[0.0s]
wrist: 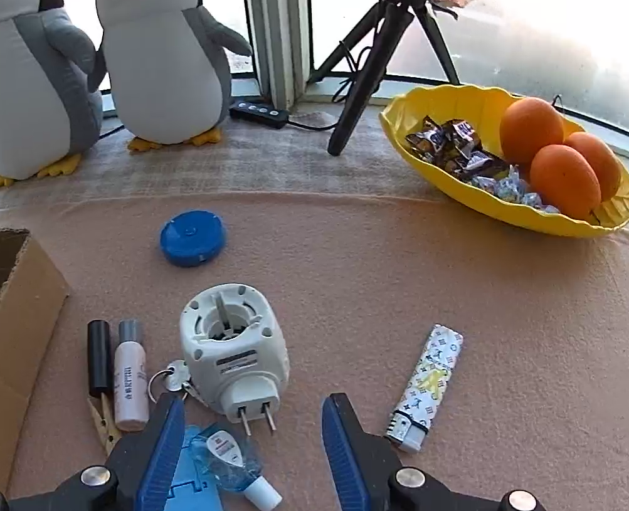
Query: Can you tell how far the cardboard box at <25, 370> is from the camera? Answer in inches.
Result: 7.4 inches
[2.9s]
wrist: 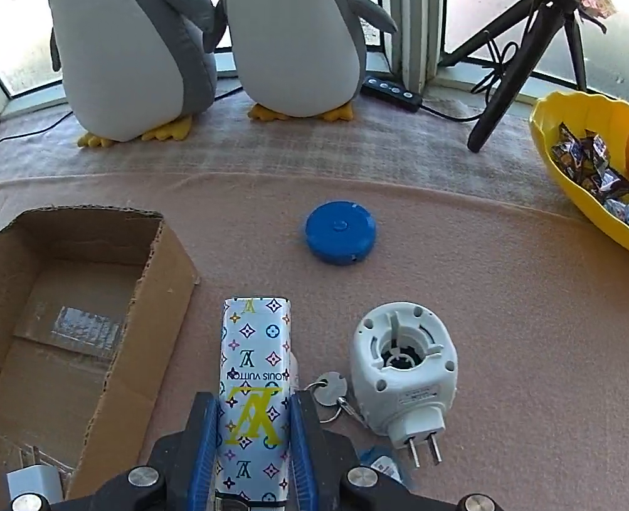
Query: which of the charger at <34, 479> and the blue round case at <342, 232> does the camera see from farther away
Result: The blue round case
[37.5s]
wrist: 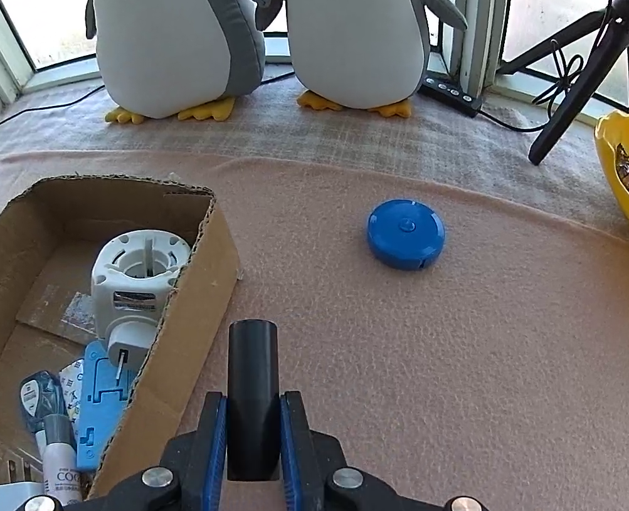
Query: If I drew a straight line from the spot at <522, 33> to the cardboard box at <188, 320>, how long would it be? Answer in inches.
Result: 16.5 inches
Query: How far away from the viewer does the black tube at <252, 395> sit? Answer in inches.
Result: 4.4 inches
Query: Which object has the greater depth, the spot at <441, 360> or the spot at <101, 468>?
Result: The spot at <441, 360>
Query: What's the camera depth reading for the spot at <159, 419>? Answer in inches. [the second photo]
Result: 8.3 inches
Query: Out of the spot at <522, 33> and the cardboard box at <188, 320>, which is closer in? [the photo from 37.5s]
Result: The cardboard box at <188, 320>
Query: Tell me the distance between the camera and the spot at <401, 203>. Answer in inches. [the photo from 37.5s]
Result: 9.8 inches
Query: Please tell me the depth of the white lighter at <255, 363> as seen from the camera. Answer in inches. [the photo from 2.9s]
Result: 4.4 inches
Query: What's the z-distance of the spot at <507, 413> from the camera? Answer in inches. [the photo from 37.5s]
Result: 7.0 inches
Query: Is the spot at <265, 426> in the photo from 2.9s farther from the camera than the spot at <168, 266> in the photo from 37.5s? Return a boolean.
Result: False
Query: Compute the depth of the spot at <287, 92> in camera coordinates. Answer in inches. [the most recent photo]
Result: 14.6 inches
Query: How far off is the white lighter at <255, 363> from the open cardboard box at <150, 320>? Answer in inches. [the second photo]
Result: 4.5 inches
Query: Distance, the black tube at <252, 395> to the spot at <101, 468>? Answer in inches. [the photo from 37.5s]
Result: 2.6 inches
